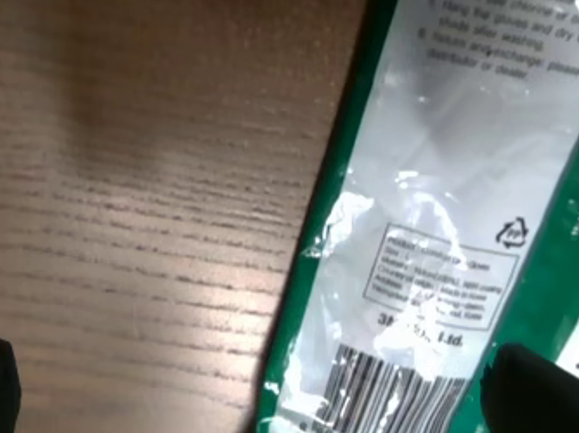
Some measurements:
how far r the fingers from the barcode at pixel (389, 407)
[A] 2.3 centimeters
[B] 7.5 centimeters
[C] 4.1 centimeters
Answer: B
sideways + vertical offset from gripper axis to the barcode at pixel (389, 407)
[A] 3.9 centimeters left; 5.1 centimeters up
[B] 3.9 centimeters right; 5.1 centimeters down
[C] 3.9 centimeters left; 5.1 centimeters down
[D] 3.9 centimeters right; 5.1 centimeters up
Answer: B
